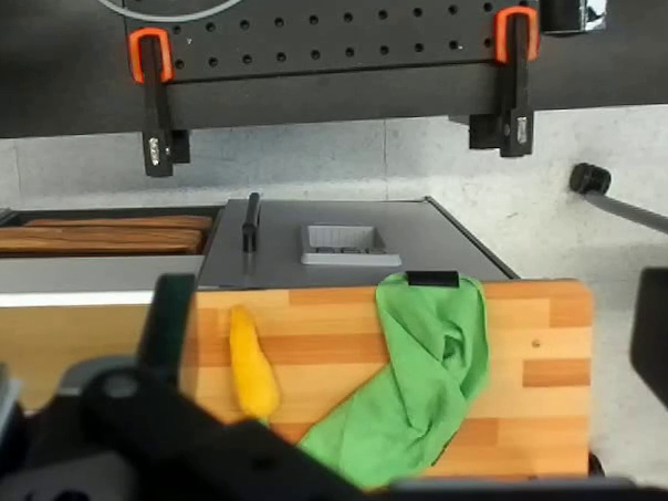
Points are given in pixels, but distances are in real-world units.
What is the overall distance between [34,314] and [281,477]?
83.4cm

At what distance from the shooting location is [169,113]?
2.114ft

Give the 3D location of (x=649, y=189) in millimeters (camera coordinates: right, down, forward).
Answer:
(518, -102, 1371)

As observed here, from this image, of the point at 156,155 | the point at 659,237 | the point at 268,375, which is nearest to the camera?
the point at 156,155

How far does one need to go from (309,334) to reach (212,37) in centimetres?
30.8

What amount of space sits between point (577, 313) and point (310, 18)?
1.283ft

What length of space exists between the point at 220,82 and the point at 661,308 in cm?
52.5

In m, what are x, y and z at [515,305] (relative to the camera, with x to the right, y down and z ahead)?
(0.174, 0.052, 0.797)

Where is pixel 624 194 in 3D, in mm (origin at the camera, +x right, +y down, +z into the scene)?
(477, -95, 1371)

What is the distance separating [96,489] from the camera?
11.3 cm

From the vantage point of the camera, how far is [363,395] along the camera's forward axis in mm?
802

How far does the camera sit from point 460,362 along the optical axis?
0.799 m

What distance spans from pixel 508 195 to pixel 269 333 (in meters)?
0.697

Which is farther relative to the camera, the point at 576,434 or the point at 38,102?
the point at 576,434

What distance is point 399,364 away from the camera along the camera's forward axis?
79.4 cm

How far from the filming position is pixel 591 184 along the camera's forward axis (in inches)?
52.33

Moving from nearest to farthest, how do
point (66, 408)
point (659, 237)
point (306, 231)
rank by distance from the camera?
1. point (66, 408)
2. point (306, 231)
3. point (659, 237)

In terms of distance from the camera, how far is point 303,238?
102.6 centimetres

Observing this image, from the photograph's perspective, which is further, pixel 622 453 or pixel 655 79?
pixel 622 453

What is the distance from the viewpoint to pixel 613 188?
136.8 centimetres

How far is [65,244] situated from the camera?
1087 millimetres

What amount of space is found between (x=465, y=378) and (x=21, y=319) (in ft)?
1.540

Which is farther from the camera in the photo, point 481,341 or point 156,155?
point 481,341
